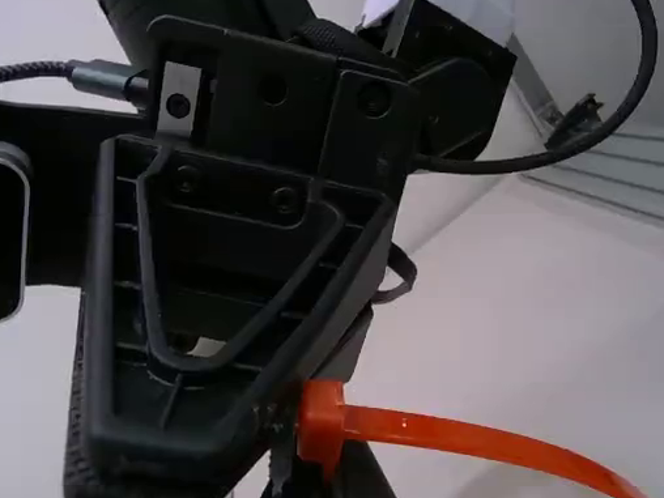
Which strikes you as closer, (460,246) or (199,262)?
(199,262)

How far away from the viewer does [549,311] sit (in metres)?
0.612

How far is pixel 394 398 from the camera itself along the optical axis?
0.680 metres

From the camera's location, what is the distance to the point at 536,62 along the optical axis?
834 millimetres

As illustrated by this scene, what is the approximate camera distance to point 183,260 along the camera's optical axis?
0.110 metres

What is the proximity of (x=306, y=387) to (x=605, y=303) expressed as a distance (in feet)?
1.882

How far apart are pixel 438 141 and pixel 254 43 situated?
10.1 centimetres

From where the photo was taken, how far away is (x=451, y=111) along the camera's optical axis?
20.5 cm

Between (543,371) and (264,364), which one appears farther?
(543,371)

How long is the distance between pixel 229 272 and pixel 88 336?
48 mm

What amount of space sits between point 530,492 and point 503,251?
1.303 ft

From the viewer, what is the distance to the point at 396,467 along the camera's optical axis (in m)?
0.581

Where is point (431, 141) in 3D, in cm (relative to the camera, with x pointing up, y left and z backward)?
(4.3, -4.0, -20.5)

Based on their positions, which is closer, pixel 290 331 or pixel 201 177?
pixel 290 331

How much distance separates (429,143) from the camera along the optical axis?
0.205 metres

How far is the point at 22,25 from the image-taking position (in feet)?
2.493

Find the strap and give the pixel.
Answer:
(510,445)

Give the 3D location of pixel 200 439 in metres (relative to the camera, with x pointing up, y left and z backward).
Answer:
(-0.020, 0.014, -0.053)
